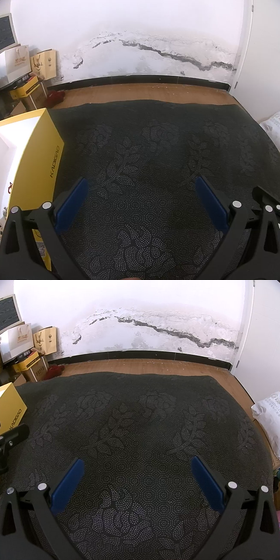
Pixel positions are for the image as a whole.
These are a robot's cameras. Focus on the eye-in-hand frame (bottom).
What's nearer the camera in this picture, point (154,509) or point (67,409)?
Point (154,509).
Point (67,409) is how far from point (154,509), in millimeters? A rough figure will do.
301 millimeters.
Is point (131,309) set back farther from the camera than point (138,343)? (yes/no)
No.
